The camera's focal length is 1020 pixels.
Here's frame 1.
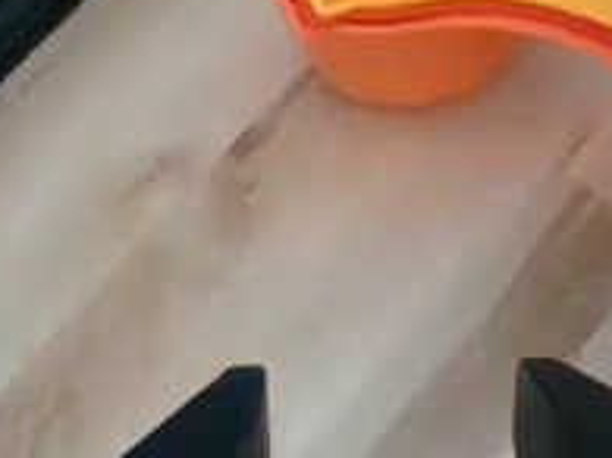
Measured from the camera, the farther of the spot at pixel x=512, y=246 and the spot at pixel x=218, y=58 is the spot at pixel x=218, y=58.
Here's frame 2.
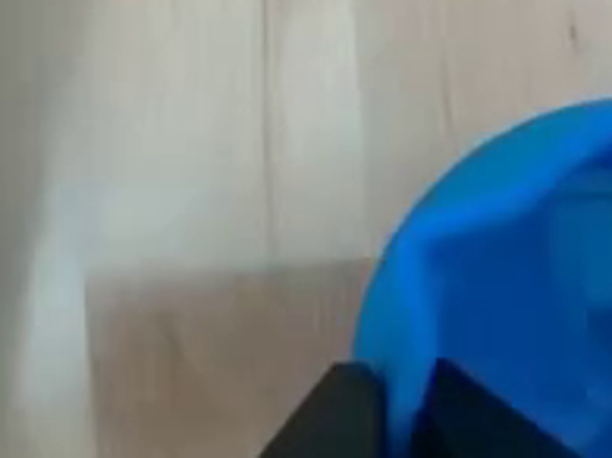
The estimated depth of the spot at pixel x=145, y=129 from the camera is 17.2 cm.
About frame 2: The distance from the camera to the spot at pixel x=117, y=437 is 17.1 cm.
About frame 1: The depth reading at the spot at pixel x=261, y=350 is 30.4 cm.
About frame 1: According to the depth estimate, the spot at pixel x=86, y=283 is 32.8 cm from the camera.
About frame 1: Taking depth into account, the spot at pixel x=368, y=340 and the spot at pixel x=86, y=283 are 9.6 cm apart.
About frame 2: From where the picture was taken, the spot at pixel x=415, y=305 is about 9.9 cm away.
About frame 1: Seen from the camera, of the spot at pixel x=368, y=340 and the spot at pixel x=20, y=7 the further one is the spot at pixel x=20, y=7.
